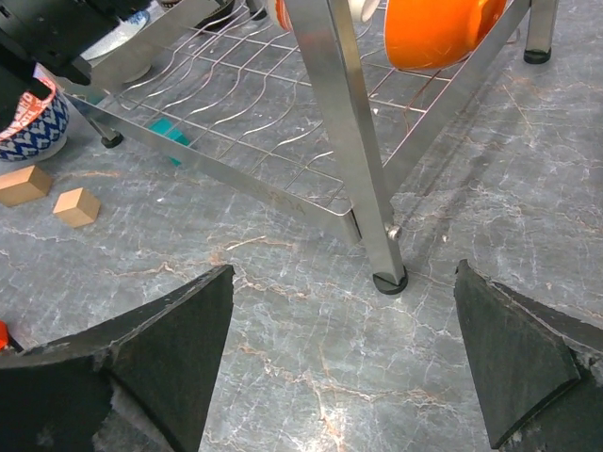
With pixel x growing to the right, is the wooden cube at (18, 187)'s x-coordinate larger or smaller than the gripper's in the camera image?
smaller

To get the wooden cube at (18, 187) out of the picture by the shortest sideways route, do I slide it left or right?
left

